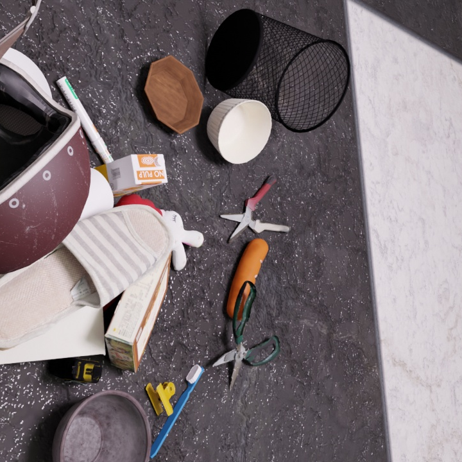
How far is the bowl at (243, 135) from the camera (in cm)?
104.5
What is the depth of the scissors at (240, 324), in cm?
102.7
